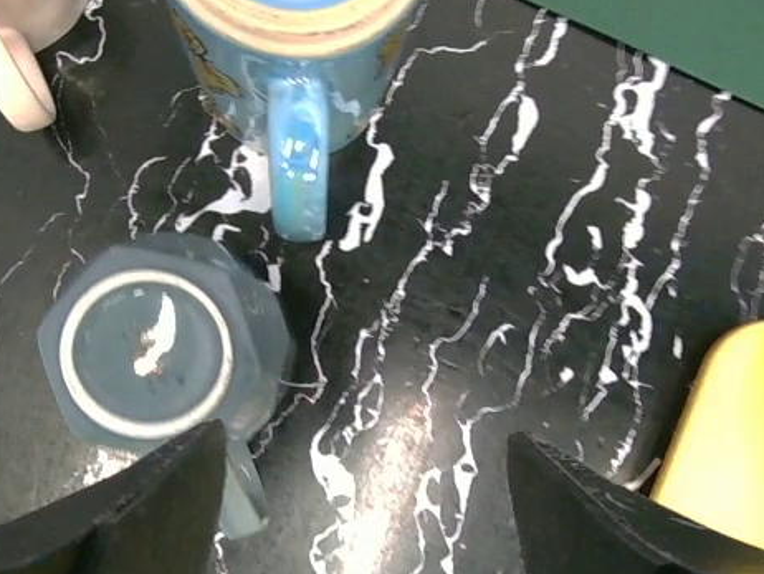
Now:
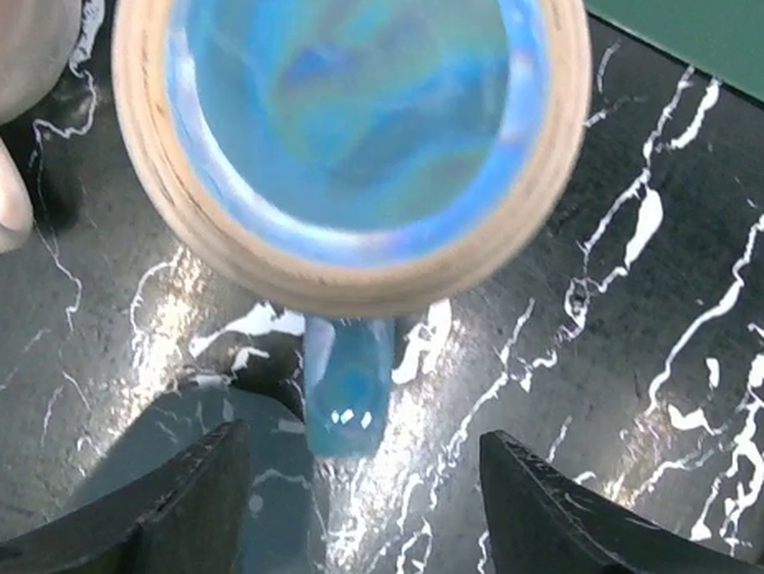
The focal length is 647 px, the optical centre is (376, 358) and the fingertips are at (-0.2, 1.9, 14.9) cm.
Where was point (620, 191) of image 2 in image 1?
[503, 97]
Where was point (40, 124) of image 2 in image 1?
[61, 54]
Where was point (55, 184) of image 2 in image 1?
[69, 102]
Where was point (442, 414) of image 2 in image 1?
[383, 277]
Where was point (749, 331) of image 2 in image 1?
[617, 203]
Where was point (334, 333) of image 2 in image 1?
[287, 89]
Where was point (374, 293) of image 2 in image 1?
[310, 28]
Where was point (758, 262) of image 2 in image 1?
[615, 149]
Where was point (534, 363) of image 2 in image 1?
[453, 232]
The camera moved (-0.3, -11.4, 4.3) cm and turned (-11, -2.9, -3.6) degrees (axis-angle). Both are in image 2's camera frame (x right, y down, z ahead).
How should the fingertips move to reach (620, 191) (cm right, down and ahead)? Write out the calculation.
Same point in image 1: (503, 97)
Lens distortion: small
Without the rotation = (503, 97) rotated by (11, 2.9, 3.6) degrees = (575, -55)
Parallax in y = -55 - 191 = -246 px
Pixels from centre = -55 - 358 = -413 px
Depth = (focal length * move down - pixels from centre * move ahead) / parallax = (647 * (-11.4) - (-413) * 4.3) / (-246) = (-7375.8 - (-1775.9)) / (-246) = -5599.9 / (-246) = 22.8 cm
Right of the camera = (x - centre x) * depth / focal length = (620 - 376) * 22.8 / 647 = 8.6 cm
Down from the camera = (y - centre y) * depth / focal length = (191 - 358) * 22.8 / 647 = -5.9 cm
From the fingertips = (right, down, depth) - fingertips = (8.6, -5.9, 22.8) - (-0.2, 1.9, 14.9) = (8.8, -7.8, 7.9) cm
Between the fingers? no
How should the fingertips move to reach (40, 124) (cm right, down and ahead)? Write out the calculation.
Same point in image 1: (61, 54)
Lens distortion: small
Without the rotation = (61, 54) rotated by (11, 2.9, 3.6) degrees = (91, -126)
Parallax in y = -126 - 124 = -250 px
Pixels from centre = -126 - 358 = -484 px
Depth = (focal length * move down - pixels from centre * move ahead) / parallax = (647 * (-11.4) - (-484) * 4.3) / (-250) = (-7375.8 - (-2081.2)) / (-250) = -5294.6 / (-250) = 21.2 cm
Right of the camera ~ -11.1 cm
Down from the camera ~ -7.8 cm
From the fingertips = (right, down, depth) - fingertips = (-11.1, -7.8, 21.2) - (-0.2, 1.9, 14.9) = (-10.9, -9.7, 6.3) cm
Between the fingers? no
